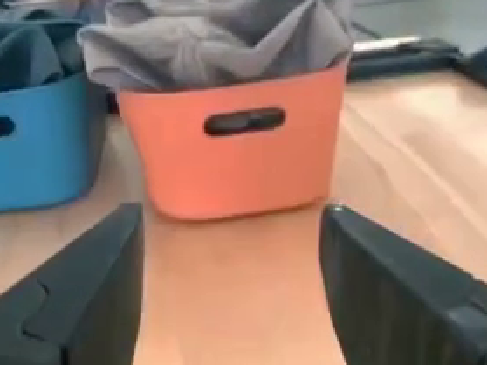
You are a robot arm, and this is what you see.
Question: Give me the width of the orange bin at (x=236, y=142), please. I need it in inches.
Answer: 6.1 inches

Question: camera to the orange bin at (x=236, y=142) distance pls
I need it in inches.
Answer: 17.5 inches

